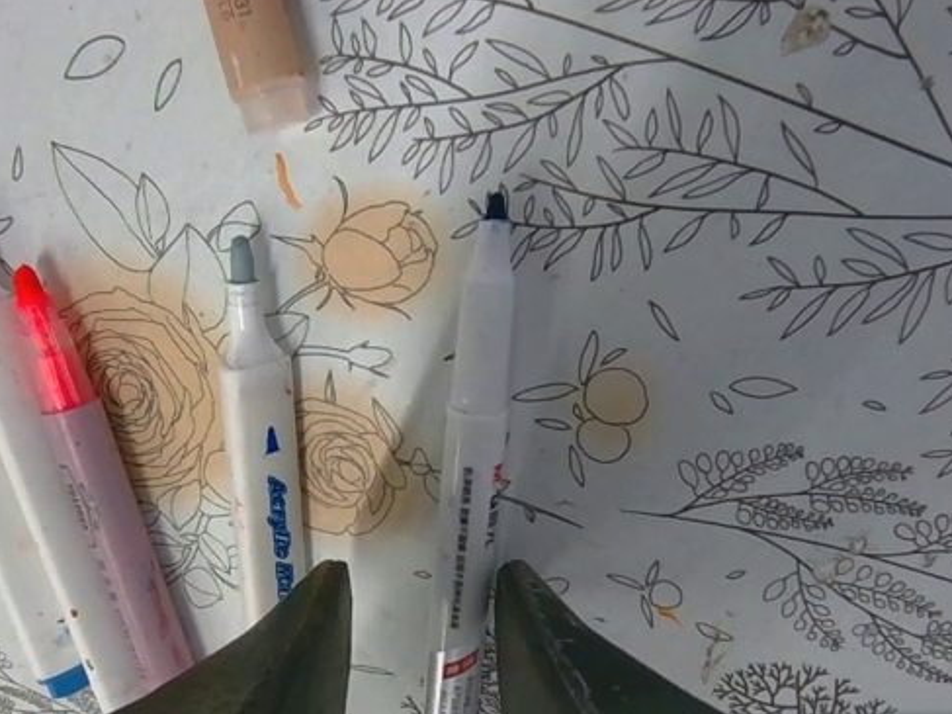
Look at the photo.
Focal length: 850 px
How far in the gripper's pointing direction does the thin white pen @ (x=470, y=464) lie beyond the fingertips?
=> around 0.010 m
Are the gripper and the thin white pen @ (x=470, y=464) aligned to within 0.01 m? Yes or no?
=> no
